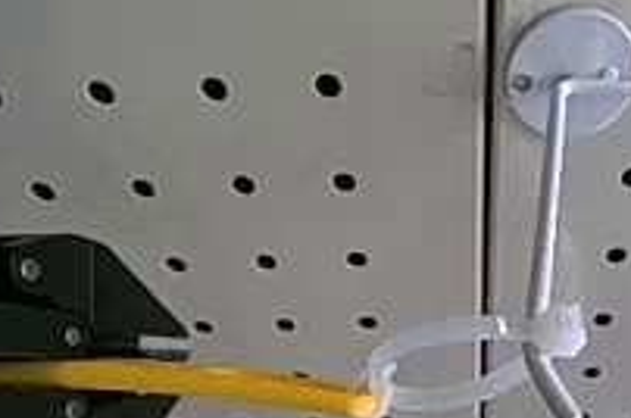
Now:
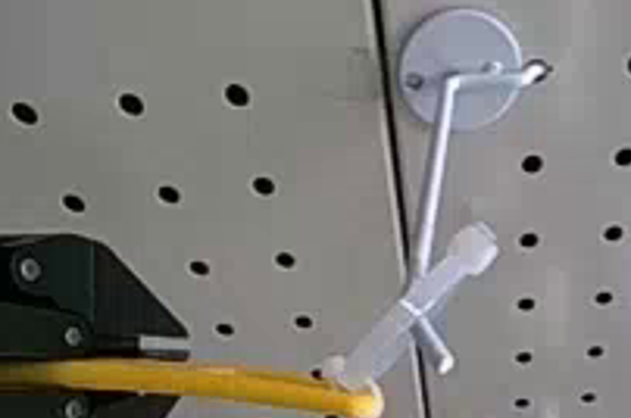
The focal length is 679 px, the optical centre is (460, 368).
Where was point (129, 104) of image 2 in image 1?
[212, 89]
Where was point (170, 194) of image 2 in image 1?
[244, 185]
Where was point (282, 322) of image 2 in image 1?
[346, 322]
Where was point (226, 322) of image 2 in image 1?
[287, 318]
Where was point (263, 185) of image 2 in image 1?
[344, 181]
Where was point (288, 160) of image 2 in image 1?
[374, 157]
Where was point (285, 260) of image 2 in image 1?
[357, 259]
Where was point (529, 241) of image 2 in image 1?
[616, 256]
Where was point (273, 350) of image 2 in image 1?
[332, 349]
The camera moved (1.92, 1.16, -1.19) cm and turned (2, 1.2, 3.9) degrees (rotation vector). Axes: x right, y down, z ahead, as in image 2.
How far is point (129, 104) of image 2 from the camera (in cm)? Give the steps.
Same point in image 1: (212, 89)
Lens distortion: small
Corrected for the turn = (212, 89) rotated by (-2, -1.2, -3.9) degrees = (182, 132)
Disparity in x = 182 − 129 = 53 px
Pixels from centre = 182 − 460 = -278 px
Depth = (focal length × move right − pixels from centre × move ahead) ÷ disparity = (679 × 1.92 − (-278) × (-1.19)) ÷ 53 = (1303.68 − 330.82) ÷ 53 = 972.86 ÷ 53 = 18.4 cm
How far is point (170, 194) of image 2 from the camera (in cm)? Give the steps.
Same point in image 1: (244, 185)
Lens distortion: small
Corrected for the turn = (244, 185) rotated by (-2, -1.2, -3.9) degrees = (219, 224)
Disparity in x = 219 − 170 = 49 px
Pixels from centre = 219 − 460 = -241 px
Depth = (focal length × move right − pixels from centre × move ahead) ÷ disparity = (679 × 1.92 − (-241) × (-1.19)) ÷ 49 = (1303.68 − 286.79) ÷ 49 = 1016.89 ÷ 49 = 20.8 cm
